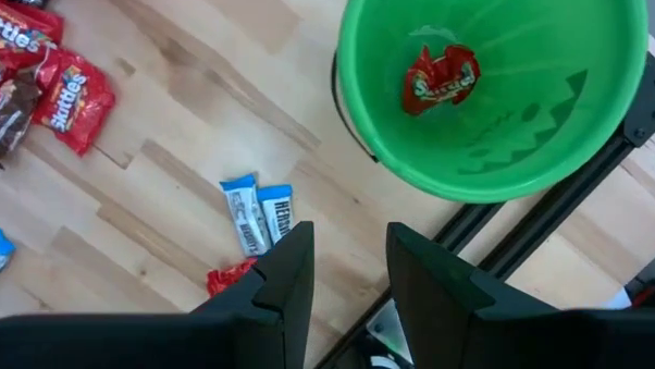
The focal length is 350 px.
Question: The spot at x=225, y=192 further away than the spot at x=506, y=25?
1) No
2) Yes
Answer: 2

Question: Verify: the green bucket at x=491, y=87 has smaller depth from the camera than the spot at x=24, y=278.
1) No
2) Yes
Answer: 2

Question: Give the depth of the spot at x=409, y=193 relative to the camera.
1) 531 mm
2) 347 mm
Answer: 2

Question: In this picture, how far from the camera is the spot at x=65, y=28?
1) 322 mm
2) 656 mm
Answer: 1

